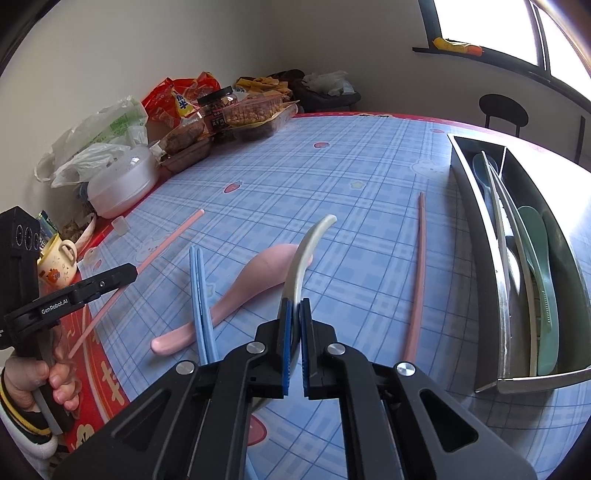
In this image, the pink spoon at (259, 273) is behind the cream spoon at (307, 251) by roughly 0.030 meters.
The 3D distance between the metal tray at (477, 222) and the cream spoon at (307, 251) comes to 0.134 meters.
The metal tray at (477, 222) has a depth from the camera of 0.131 meters.
